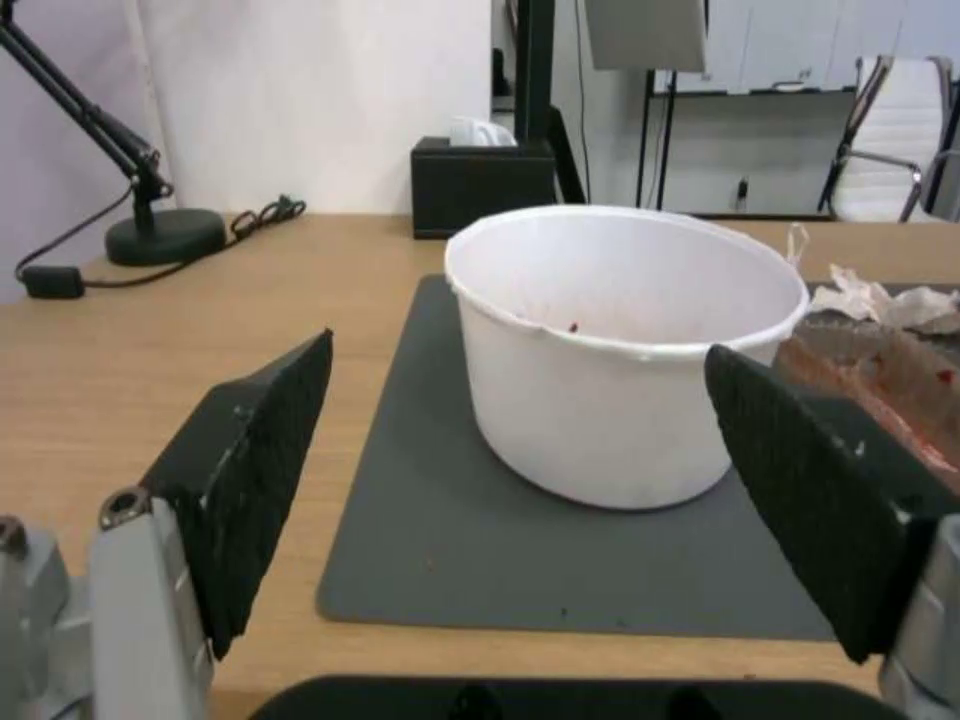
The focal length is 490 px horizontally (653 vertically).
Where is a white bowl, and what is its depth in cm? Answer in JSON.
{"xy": [595, 308], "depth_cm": 42.8}
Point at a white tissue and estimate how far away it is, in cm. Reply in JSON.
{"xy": [928, 311], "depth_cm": 45.1}
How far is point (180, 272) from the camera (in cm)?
60.5
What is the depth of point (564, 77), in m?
2.75
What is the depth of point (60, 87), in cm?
60.0
